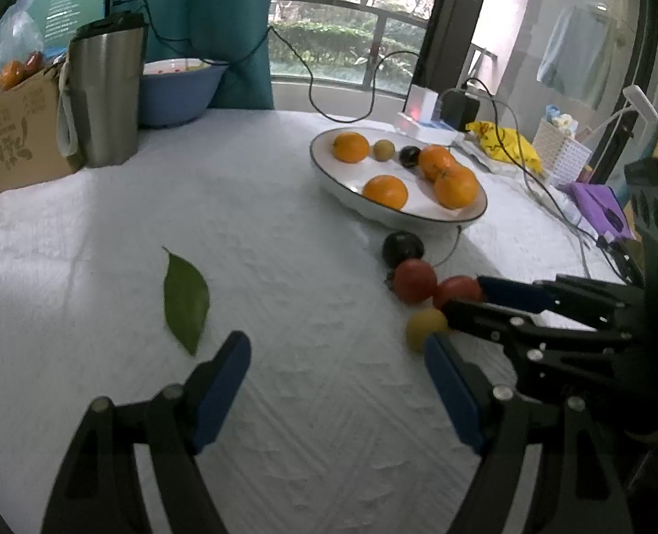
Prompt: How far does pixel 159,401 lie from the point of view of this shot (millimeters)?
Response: Around 65 millimeters

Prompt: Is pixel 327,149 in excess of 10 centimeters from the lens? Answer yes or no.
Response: Yes

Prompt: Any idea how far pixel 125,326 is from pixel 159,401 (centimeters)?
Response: Around 8.4 centimeters

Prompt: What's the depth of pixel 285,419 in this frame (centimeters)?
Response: Around 11.2 centimeters

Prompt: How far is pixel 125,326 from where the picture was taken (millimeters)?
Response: Around 121 millimeters

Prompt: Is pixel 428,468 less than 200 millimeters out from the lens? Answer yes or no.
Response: Yes

